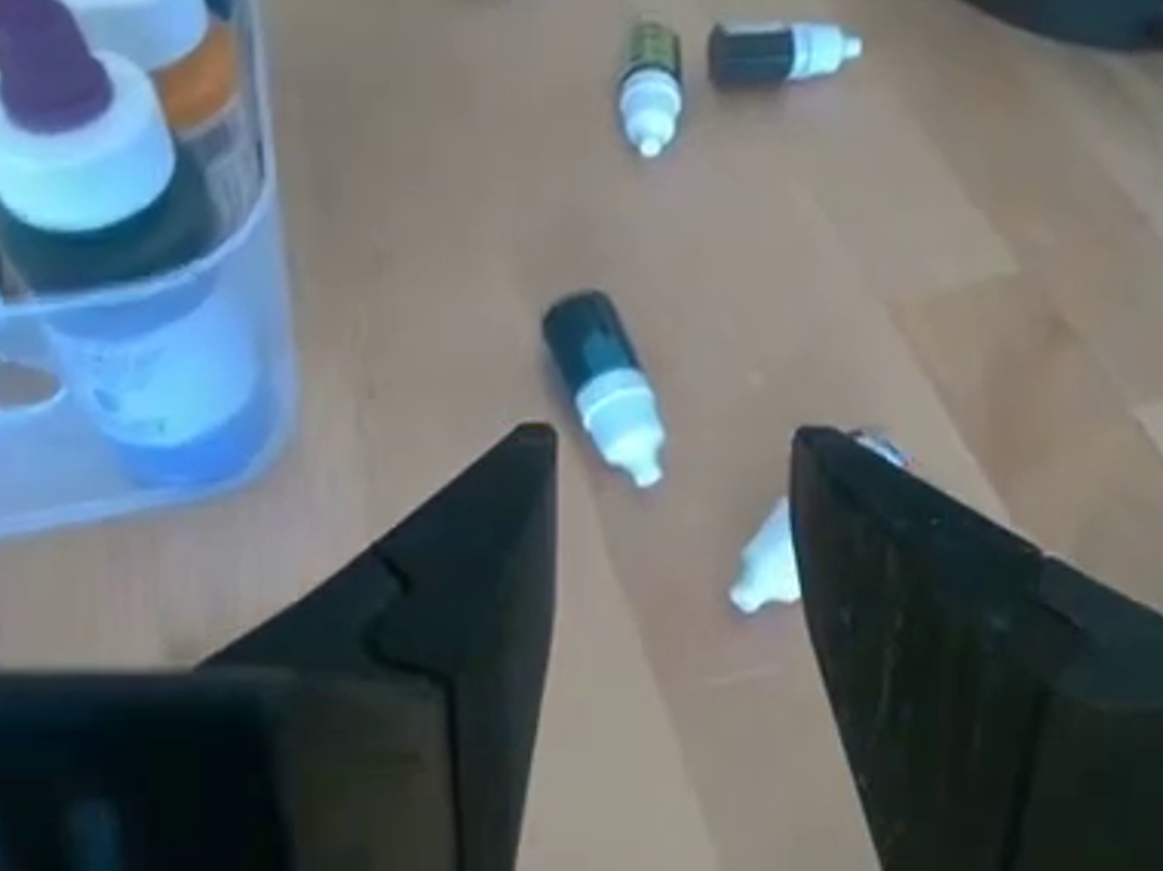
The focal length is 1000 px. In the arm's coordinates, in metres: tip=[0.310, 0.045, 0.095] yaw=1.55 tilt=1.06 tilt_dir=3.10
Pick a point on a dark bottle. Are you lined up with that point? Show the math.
Dark bottle: pixel (593, 375)
Going straight down, the gripper lands at: (619, 774)
Gap right in the picture ≈ -0.006 m
Gap up in the picture ≈ 0.082 m
Picture right, in the arm's axes = (cos(yaw), sin(yaw)) = (cos(1.55), sin(1.55)) = (0.021, 1.000)
Picture up, in the arm's axes = (-sin(yaw), cos(yaw)) = (-1.000, 0.021)
Move = gap right * picture right + gap up * picture up = -0.006 * (0.021, 1.000) + 0.082 * (-1.000, 0.021) = (-0.082, -0.004) m
New position = tip + move = (0.310, 0.045) + (-0.082, -0.004) = (0.228, 0.041) m
Length of the move = sqrt((-0.082)^2 + (-0.004)^2) = 0.082 m
Lined up (within 0.02 m)? 0.082 >= 0.02, so no
